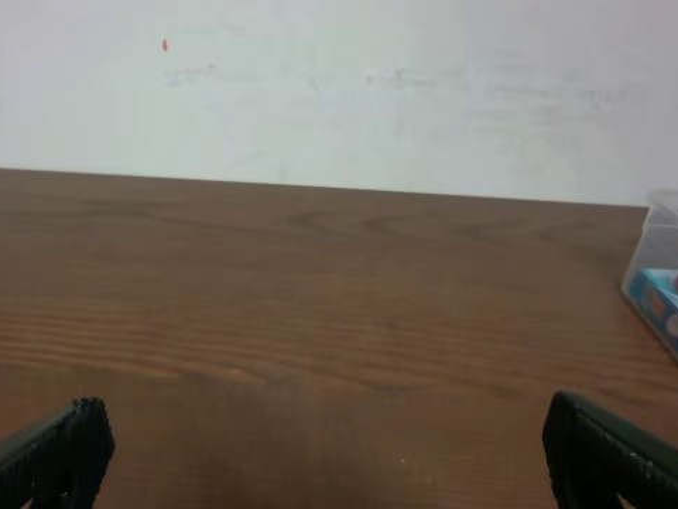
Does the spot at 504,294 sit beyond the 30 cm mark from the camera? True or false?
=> true
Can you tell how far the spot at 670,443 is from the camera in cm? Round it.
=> ~31 cm
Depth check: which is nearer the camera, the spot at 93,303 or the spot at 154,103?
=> the spot at 93,303
